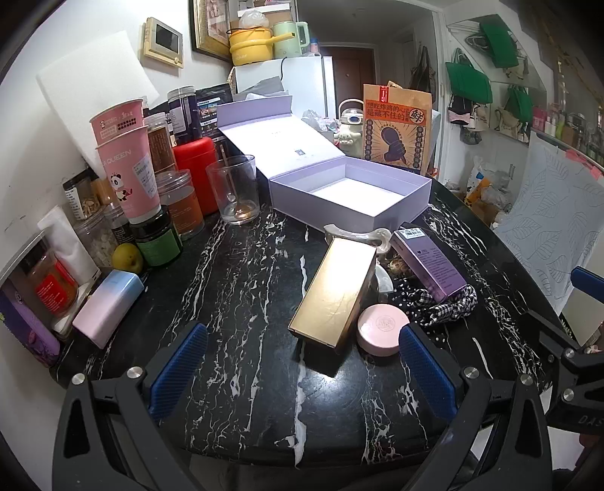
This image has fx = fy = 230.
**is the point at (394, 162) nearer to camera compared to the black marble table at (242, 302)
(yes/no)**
no

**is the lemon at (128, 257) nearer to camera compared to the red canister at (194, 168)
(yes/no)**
yes

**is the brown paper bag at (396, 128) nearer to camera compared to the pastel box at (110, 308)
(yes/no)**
no

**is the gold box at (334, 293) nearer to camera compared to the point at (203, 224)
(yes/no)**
yes

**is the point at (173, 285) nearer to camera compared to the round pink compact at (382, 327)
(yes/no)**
no

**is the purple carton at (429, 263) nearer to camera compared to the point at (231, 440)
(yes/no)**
no

